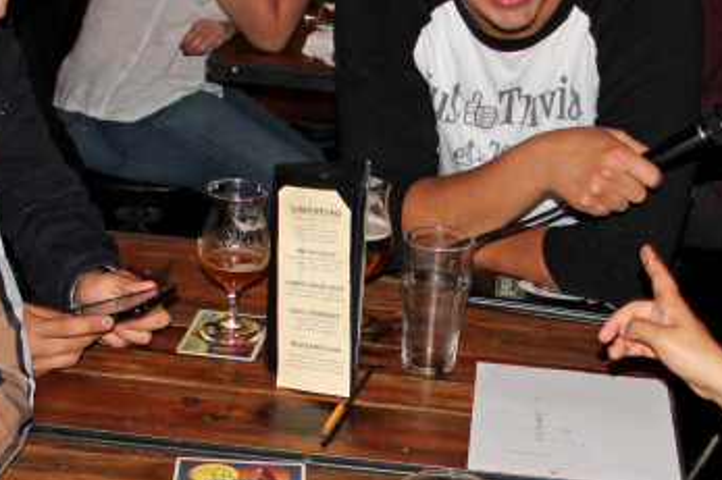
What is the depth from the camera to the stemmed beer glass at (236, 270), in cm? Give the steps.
Opposite edges: (233, 177), (233, 351)
Physical size across the view ≈ 27.1 cm
Apparent size = 351 - 177 = 174 px
Focal length ≈ 1370 px
Distance from the camera = focal length * physical size / apparent size = 1370 * 27.1 / 174 = 213.4 cm
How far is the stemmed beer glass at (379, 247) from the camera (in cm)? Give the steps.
Opposite edges: (377, 177), (373, 339)
Physical size across the view ≈ 25.8 cm
Apparent size = sqrt((377 - 373)^2 + (339 - 177)^2) = 162 px
Distance from the camera = focal length * physical size / apparent size = 1370 * 25.8 / 162 = 218.2 cm
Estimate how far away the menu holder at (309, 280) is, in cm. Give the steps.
Opposite edges: (320, 162), (311, 394)
Physical size across the view ≈ 31.9 cm
Apparent size = sqrt((320 - 311)^2 + (394 - 162)^2) = 232 px
Distance from the camera = focal length * physical size / apparent size = 1370 * 31.9 / 232 = 188.4 cm
